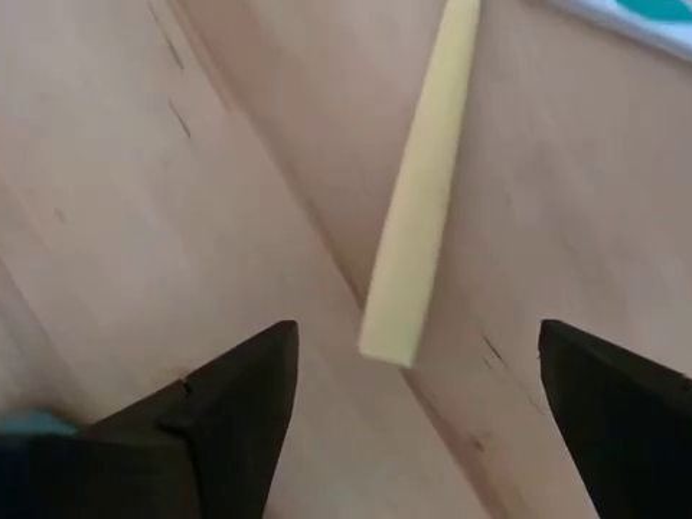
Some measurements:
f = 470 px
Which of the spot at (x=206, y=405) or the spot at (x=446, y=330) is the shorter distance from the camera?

Closer: the spot at (x=206, y=405)

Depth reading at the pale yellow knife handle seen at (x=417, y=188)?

Approximately 0.15 metres.

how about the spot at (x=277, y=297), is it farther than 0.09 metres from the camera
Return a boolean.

true

